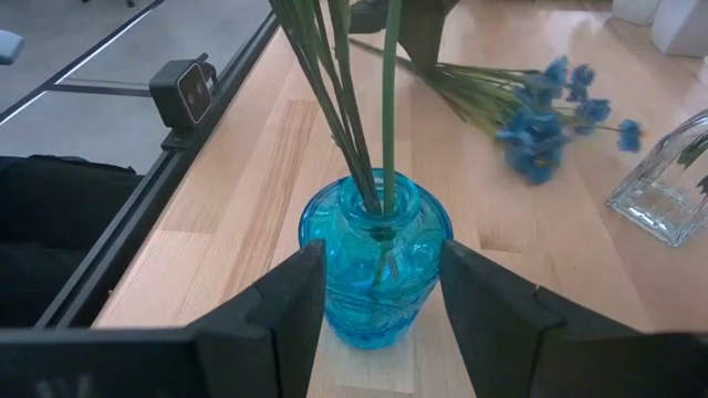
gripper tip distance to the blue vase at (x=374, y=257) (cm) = 1.9
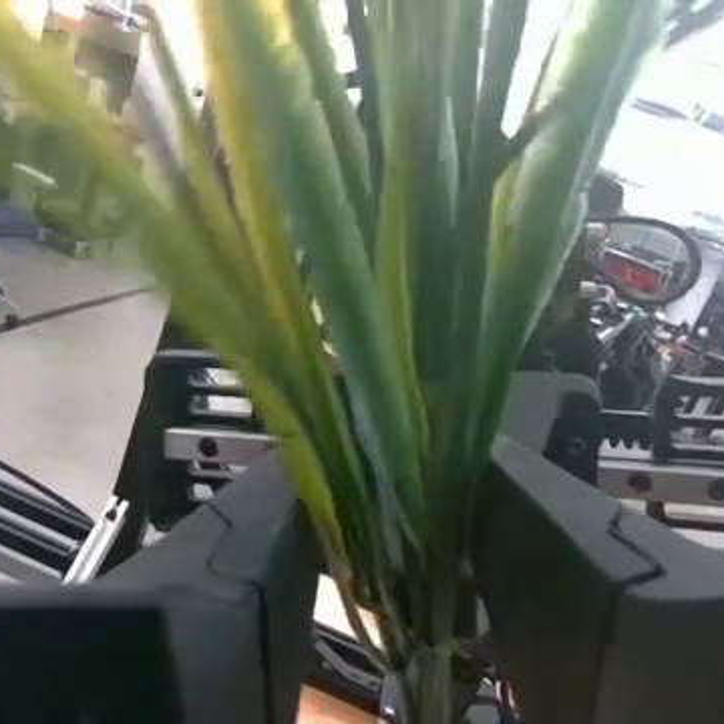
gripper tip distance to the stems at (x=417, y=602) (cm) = 2.1
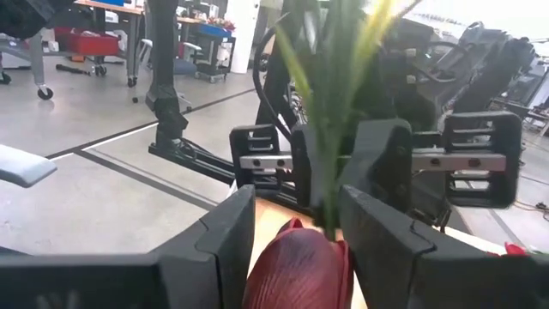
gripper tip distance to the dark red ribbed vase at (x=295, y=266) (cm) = 2.8
